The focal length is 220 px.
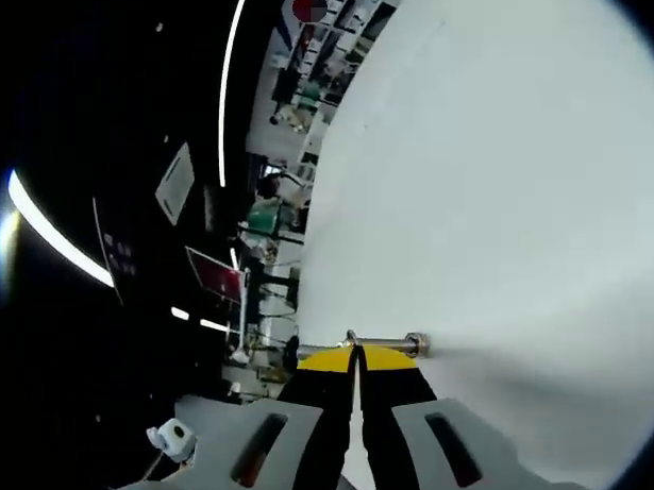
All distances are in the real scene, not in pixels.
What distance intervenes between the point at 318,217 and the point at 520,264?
2.018 feet

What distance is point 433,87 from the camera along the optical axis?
20.4 cm

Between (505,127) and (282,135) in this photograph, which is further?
(282,135)

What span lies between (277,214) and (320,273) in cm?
174.4

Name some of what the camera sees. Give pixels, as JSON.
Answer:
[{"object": "stud", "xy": [389, 343]}]

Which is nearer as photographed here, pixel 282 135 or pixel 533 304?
pixel 533 304

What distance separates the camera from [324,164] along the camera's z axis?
31.77 inches

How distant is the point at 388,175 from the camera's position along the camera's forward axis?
28.3cm

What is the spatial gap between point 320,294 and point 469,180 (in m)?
0.390

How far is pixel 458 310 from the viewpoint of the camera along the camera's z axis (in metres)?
0.131

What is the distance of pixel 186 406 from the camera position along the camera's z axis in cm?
271.2

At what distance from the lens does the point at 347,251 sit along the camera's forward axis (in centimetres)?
37.3

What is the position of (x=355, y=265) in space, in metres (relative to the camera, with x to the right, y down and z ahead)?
(0.042, 0.030, 0.329)

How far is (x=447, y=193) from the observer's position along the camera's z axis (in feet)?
0.549

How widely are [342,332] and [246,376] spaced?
4.898 meters

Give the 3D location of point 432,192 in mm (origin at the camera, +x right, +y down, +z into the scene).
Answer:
(96, -49, 188)

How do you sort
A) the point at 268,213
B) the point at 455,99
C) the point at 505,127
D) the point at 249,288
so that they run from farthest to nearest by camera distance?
1. the point at 268,213
2. the point at 249,288
3. the point at 455,99
4. the point at 505,127

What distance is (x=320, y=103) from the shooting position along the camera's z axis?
351.6cm
